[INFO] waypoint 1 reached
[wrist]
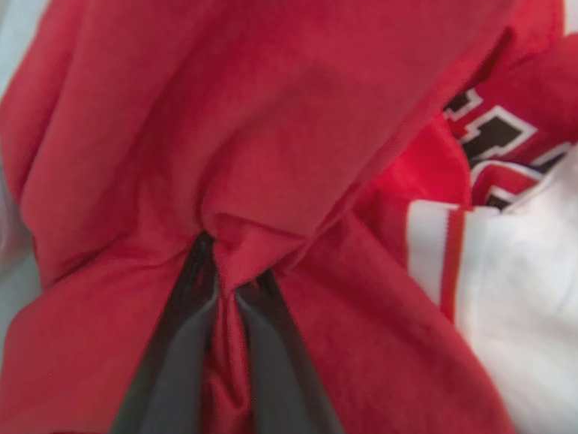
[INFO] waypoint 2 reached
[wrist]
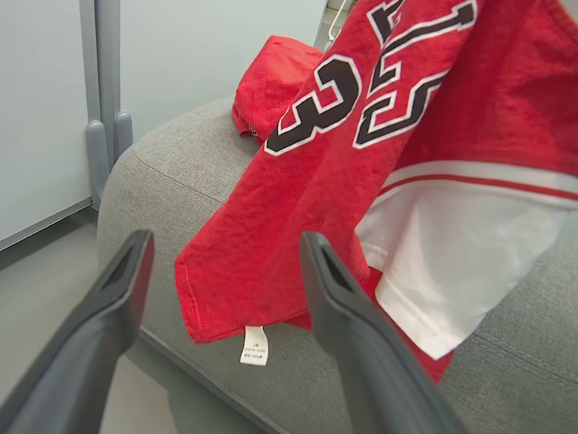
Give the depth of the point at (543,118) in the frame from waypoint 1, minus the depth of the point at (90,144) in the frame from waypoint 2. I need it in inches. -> -20.3 inches
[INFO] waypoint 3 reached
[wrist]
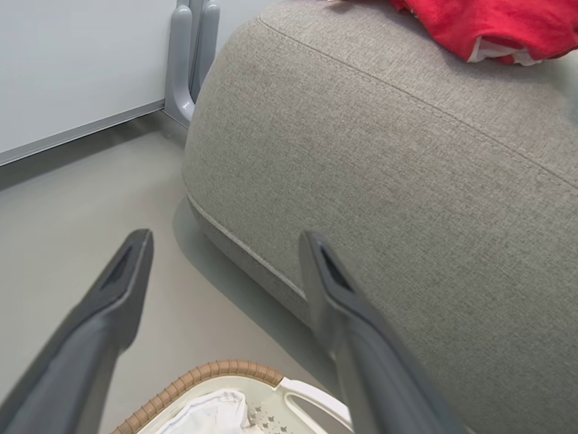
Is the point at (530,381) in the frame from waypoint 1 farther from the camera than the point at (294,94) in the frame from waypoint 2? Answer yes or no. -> no
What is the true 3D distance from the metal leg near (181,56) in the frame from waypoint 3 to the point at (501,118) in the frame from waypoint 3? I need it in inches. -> ~19.6 inches
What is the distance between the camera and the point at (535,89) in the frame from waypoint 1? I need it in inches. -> ~4.0 inches
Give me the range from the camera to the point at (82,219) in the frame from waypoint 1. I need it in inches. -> ~3.2 inches
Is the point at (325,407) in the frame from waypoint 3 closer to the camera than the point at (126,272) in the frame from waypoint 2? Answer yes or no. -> no
